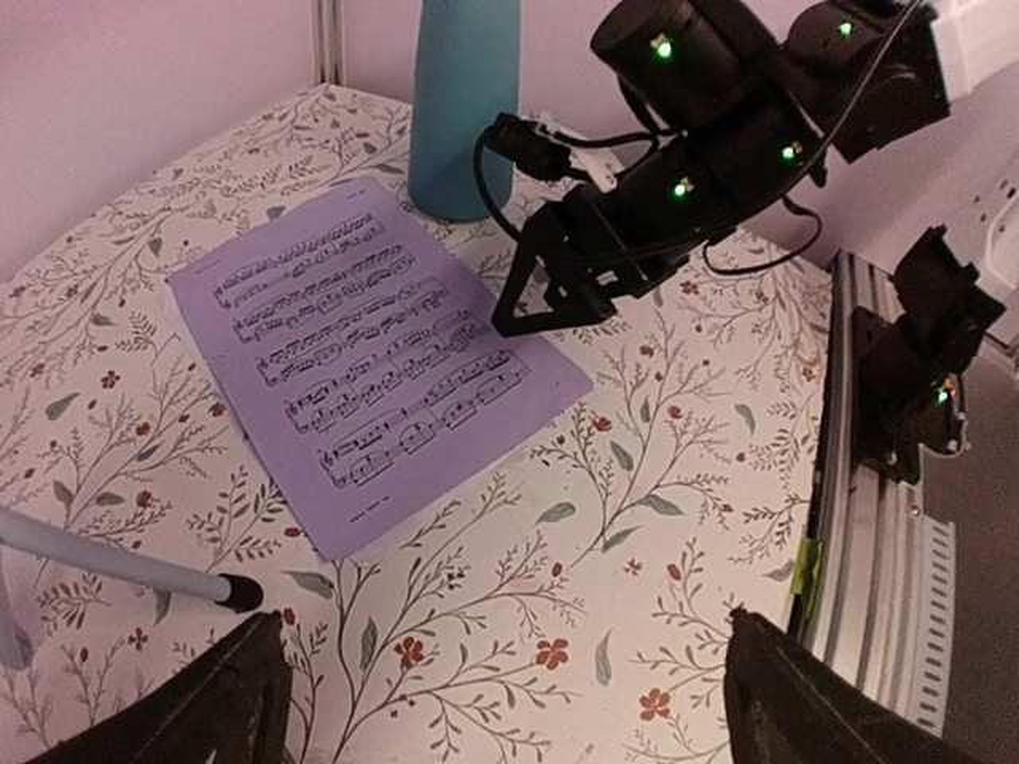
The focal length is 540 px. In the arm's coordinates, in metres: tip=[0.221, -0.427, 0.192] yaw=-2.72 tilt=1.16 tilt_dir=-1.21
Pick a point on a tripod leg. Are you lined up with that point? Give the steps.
Tripod leg: pixel (153, 576)
Spot straight below the gripper: (454, 718)
Gap right in the picture ≈ -0.137 m
Gap up in the picture ≈ 0.035 m
Picture right, in the arm's axes = (cos(yaw), sin(yaw)) = (cos(-2.72), sin(-2.72)) = (-0.912, -0.409)
Picture up, in the arm's axes = (-sin(yaw), cos(yaw)) = (0.409, -0.912)
Move = gap right × picture right + gap up × picture up = -0.137 × (-0.912, -0.409) + 0.035 × (0.409, -0.912) = (0.139, 0.024) m
Target = tip + move = (0.221, -0.427) + (0.139, 0.024) = (0.360, -0.403) m
Distance to move = √(0.139² + 0.024²) = 0.141 m
Lined up (within 0.02 m)? 0.141 ≥ 0.02, so no
